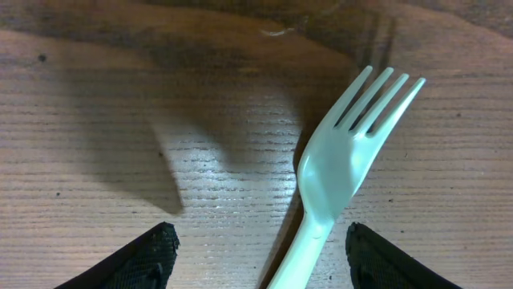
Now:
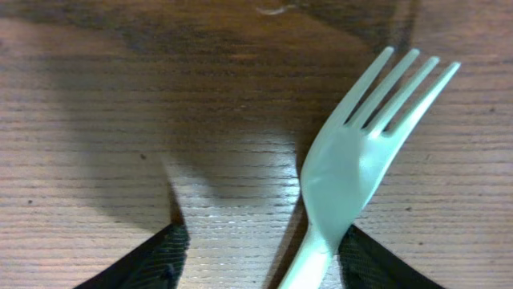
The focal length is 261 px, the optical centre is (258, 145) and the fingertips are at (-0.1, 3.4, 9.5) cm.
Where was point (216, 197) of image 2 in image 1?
[223, 189]
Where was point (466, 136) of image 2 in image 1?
[438, 137]
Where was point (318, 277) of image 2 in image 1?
[312, 262]
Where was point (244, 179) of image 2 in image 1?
[247, 174]
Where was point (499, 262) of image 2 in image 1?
[472, 248]
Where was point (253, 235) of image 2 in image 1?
[255, 224]
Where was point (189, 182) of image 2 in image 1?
[199, 177]
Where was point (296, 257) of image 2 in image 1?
[293, 244]
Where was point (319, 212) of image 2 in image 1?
[313, 203]
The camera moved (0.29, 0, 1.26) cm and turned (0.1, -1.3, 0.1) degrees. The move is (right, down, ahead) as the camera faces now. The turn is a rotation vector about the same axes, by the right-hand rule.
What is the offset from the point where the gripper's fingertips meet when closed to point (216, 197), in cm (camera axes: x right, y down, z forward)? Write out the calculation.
In image 1: (223, 189)
Lens distortion: small
Corrected for the turn = (223, 189) rotated by (-0.1, 1.3, -0.1) degrees = (229, 189)
Disparity in x = 229 - 216 = 13 px
Pixels from centre = 229 - 258 = -29 px
Depth = (focal length * move right - pixels from centre * move ahead) / disparity = (261 * 0.29 - (-29) * 1.26) / 13 = (75.69 - (-36.54)) / 13 = 112.23 / 13 = 8.6 cm
Right of the camera = (x - centre x) * depth / focal length = (216 - 258) * 8.6 / 261 = -1.4 cm
Down from the camera = (y - centre y) * depth / focal length = (197 - 145) * 8.6 / 261 = 1.7 cm
Offset = (right, down, depth) - fingertips = (-1.4, 1.7, 8.6) - (-0.1, 3.4, 9.5) = (-1.3, -1.7, -0.9) cm
If I closed now, would that point be between the fingertips? no
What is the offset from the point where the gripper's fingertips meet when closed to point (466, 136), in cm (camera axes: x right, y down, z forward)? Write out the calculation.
In image 1: (438, 137)
Lens distortion: small
Corrected for the turn = (438, 137) rotated by (-0.1, 1.3, -0.1) degrees = (447, 137)
Disparity in x = 447 - 466 = -19 px
Pixels from centre = 447 - 258 = 189 px
Depth = (focal length * move right - pixels from centre * move ahead) / disparity = (261 * 0.29 - 189 * 1.26) / (-19) = (75.69 - 238.14) / (-19) = -162.45 / (-19) = 8.5 cm
Right of the camera = (x - centre x) * depth / focal length = (466 - 258) * 8.5 / 261 = 6.8 cm
Down from the camera = (y - centre y) * depth / focal length = (136 - 145) * 8.5 / 261 = -0.3 cm
Offset = (right, down, depth) - fingertips = (6.8, -0.3, 8.5) - (-0.1, 3.4, 9.5) = (6.9, -3.7, -1.0) cm
If I closed now, would that point be between the fingertips? no
